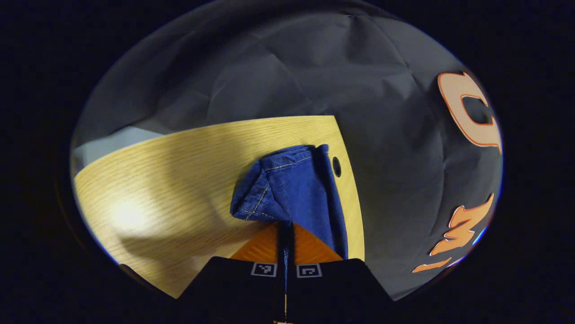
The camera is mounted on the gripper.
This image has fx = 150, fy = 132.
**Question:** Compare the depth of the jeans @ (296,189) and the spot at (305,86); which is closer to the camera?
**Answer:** the jeans @ (296,189)

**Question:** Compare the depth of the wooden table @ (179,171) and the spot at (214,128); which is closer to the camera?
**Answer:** the wooden table @ (179,171)

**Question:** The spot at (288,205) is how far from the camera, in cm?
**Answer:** 15.3 centimetres

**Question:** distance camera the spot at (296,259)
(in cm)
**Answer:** 7.4 centimetres

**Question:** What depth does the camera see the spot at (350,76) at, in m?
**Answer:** 0.318 metres

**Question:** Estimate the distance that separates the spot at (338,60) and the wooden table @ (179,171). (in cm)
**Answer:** 46.6 centimetres

